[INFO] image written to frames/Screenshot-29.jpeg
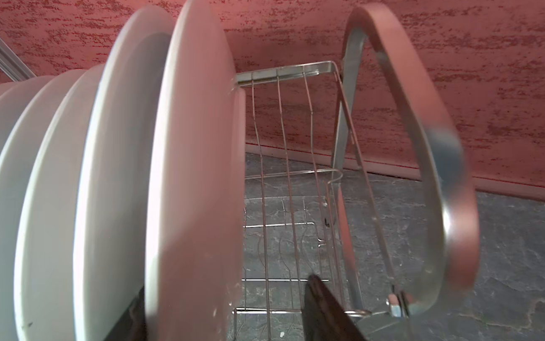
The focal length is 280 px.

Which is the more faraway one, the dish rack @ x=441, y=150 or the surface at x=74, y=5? surface at x=74, y=5
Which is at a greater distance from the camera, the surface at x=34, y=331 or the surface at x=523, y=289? surface at x=523, y=289
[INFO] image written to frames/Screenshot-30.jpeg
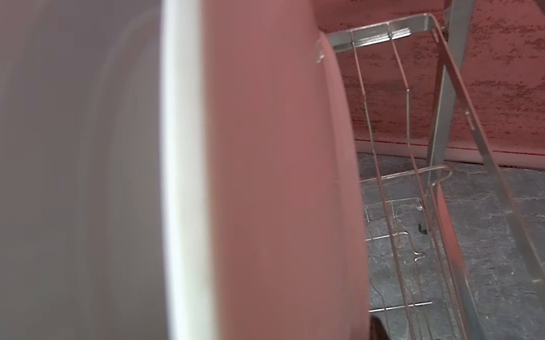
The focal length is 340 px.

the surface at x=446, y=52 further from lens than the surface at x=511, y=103 No.
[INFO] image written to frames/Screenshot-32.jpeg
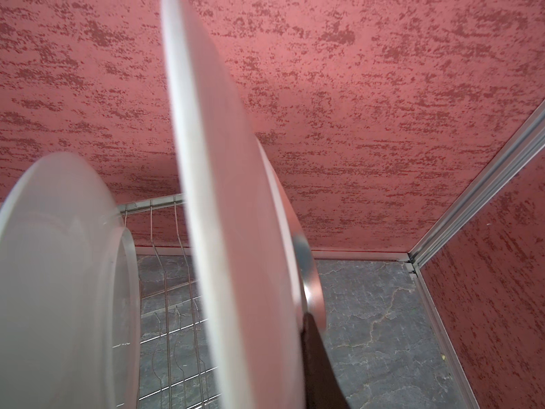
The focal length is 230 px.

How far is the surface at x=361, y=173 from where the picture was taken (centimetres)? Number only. 43.0
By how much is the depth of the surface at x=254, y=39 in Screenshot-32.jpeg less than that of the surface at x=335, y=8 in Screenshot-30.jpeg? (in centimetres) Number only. 7.9
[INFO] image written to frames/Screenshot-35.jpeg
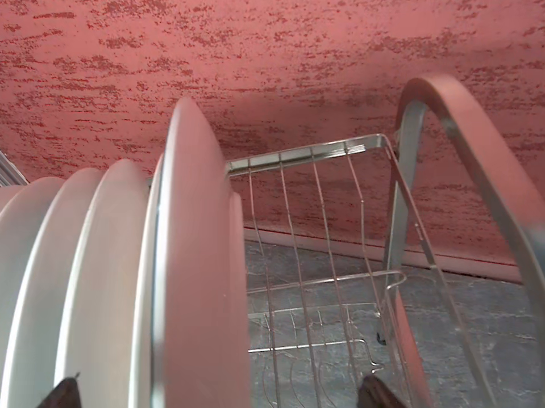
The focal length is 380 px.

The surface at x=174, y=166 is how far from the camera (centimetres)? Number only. 13.0
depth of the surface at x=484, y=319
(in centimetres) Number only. 53.3
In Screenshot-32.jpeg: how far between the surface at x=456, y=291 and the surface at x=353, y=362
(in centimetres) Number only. 30.0
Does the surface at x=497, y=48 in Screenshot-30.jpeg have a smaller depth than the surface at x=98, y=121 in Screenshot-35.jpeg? Yes.
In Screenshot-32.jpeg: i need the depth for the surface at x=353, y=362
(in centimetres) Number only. 45.6
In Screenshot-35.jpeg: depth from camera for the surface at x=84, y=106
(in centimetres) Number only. 52.2
